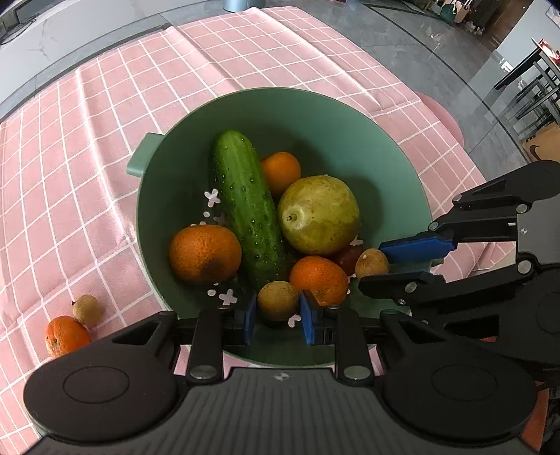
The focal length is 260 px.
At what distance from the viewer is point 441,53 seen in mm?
1368

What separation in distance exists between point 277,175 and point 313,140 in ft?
0.178

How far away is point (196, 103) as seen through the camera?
0.845ft

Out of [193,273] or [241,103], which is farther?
[241,103]

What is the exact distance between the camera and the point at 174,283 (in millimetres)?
139

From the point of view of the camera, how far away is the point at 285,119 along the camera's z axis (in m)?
0.201

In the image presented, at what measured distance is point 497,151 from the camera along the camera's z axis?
1.063 m

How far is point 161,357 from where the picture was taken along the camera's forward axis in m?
0.069

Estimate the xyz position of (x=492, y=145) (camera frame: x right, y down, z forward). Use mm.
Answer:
(1214, -515, 1071)

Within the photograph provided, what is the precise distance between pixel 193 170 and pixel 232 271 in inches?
3.17

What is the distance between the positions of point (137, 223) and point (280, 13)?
494mm

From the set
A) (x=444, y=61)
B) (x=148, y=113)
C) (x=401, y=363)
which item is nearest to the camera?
(x=401, y=363)

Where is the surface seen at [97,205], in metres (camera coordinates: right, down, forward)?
(-0.173, -0.027, 0.201)

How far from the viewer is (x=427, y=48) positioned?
1.325m

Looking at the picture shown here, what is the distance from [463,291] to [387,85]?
14.37 inches

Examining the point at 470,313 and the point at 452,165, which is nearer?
the point at 470,313

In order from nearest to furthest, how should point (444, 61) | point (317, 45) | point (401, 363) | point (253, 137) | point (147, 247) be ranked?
point (401, 363), point (147, 247), point (253, 137), point (317, 45), point (444, 61)

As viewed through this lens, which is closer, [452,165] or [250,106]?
[250,106]

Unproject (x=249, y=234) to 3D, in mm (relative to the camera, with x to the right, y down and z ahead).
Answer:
(-21, 0, 170)

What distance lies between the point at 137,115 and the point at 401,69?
1379mm

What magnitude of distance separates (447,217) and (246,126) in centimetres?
15.9

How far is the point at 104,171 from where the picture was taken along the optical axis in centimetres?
20.9

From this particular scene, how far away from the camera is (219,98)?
6.39 inches
